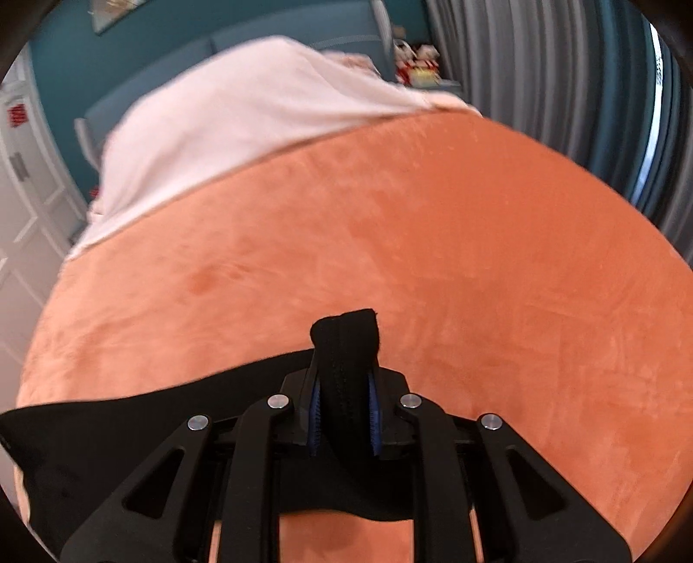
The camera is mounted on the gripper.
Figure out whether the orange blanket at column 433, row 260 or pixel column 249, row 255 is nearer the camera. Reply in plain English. The orange blanket at column 433, row 260, by the look of it.
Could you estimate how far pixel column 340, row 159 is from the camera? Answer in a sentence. Pixel column 340, row 159 sits about 55.1cm away.
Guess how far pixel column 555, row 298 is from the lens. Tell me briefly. 23.3cm from the camera.
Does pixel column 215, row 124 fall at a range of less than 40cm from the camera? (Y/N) N.
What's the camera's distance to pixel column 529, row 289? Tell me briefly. Around 24.9cm.
